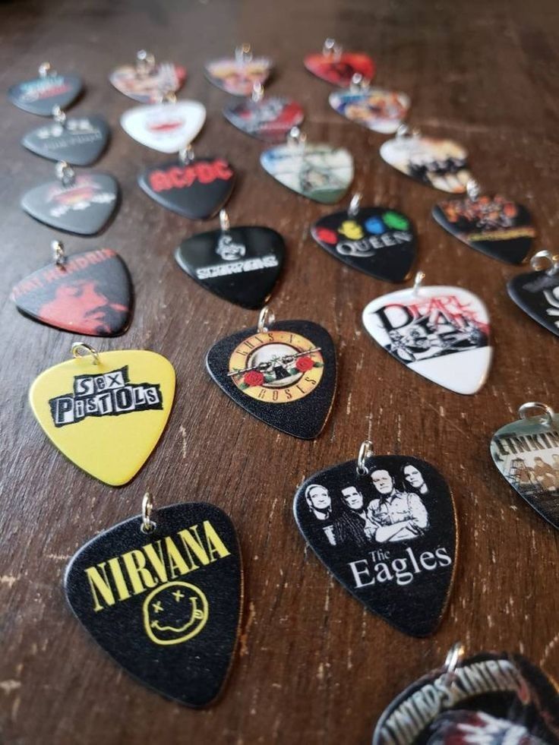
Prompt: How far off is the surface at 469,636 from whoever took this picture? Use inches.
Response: Maybe 5.4 inches.

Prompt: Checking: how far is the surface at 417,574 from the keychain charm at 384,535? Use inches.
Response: It's about 0.3 inches.

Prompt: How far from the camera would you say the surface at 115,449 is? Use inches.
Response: I'd say 6.2 inches.

